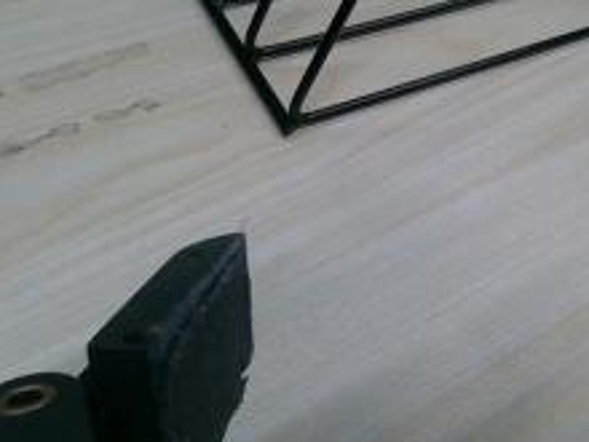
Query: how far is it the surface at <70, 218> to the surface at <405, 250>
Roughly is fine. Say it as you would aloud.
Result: four inches
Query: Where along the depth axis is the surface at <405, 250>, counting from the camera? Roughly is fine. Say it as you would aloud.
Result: six inches
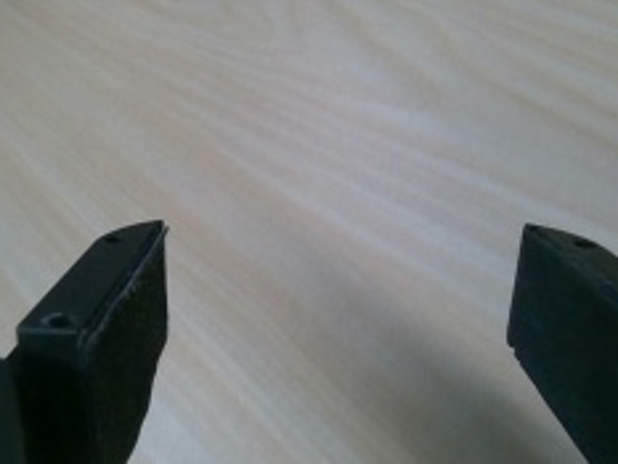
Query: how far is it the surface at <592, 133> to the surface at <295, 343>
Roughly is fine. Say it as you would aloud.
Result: four inches
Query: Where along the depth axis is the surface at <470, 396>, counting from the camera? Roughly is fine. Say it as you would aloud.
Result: five inches
